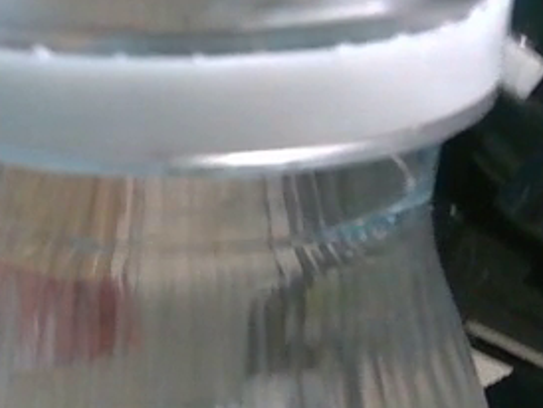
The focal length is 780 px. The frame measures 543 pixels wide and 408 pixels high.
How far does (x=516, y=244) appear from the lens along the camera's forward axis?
0.417 feet

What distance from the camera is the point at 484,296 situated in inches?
5.12

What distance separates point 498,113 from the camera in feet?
0.42

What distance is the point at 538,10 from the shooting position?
5.67 inches
